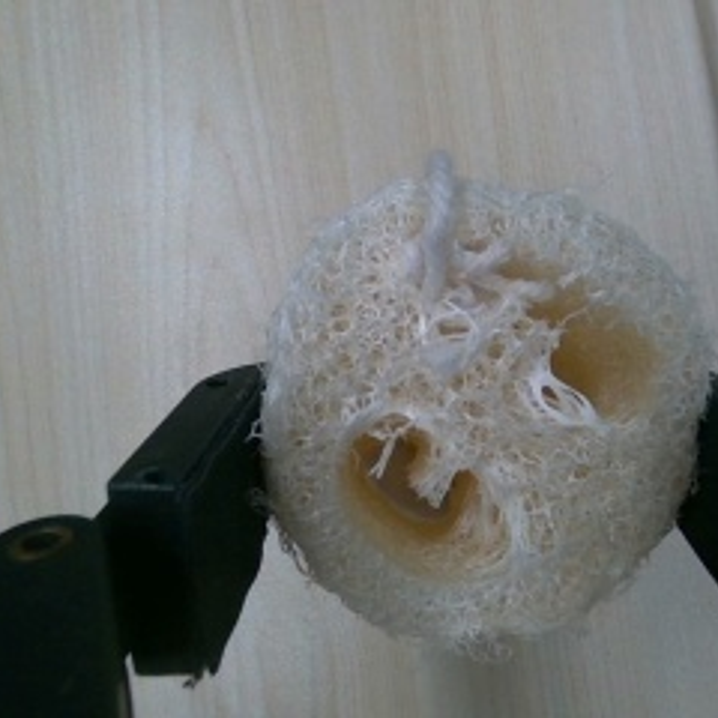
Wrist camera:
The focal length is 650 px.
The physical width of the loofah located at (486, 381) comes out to 1.9 inches.
